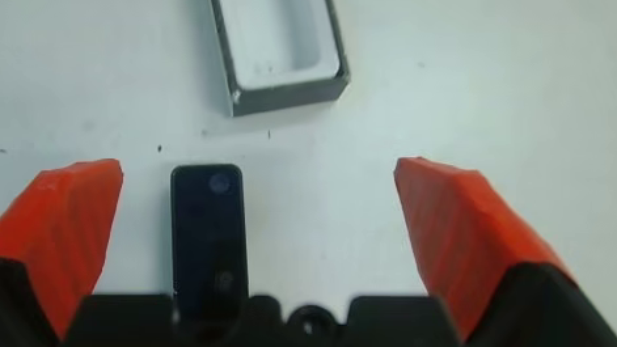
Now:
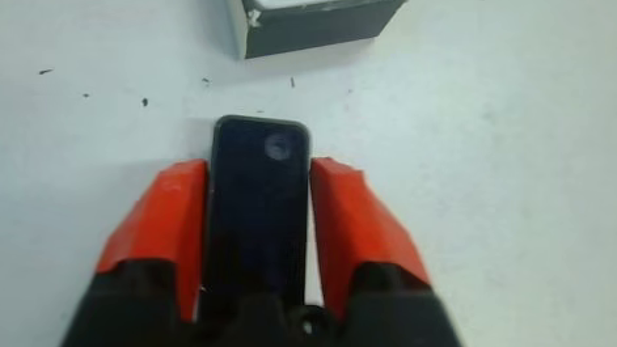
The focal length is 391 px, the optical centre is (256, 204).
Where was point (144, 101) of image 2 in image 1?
[159, 147]
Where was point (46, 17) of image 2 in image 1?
[93, 85]
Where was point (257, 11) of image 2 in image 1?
[238, 91]
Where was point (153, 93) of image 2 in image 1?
[166, 141]
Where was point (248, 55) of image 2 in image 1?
[235, 115]
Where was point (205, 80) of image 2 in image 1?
[202, 131]
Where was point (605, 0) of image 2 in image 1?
[532, 69]
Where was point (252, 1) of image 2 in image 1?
[235, 83]
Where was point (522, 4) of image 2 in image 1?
[456, 75]
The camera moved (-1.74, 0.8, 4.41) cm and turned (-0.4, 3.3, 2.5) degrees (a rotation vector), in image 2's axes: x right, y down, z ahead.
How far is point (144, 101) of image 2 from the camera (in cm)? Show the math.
Same point in image 1: (159, 147)
Lens distortion: small
With the camera's turn undone = (159, 147) rotated by (0.4, -3.3, -2.5) degrees = (132, 148)
Parallax in y = 148 - 101 = 47 px
Pixels from centre = 148 - 204 = -56 px
Depth = (focal length * move down - pixels from centre * move ahead) / parallax = (391 * 0.8 - (-56) * 4.41) / 47 = (312.8 - (-246.96)) / 47 = 559.76 / 47 = 11.9 cm
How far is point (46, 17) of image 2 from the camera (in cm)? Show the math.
Same point in image 1: (93, 85)
Lens distortion: small
With the camera's turn undone = (93, 85) rotated by (0.4, -3.3, -2.5) degrees = (60, 87)
Parallax in y = 87 - 17 = 70 px
Pixels from centre = 87 - 204 = -117 px
Depth = (focal length * move down - pixels from centre * move ahead) / parallax = (391 * 0.8 - (-117) * 4.41) / 70 = (312.8 - (-515.97)) / 70 = 828.77 / 70 = 11.8 cm
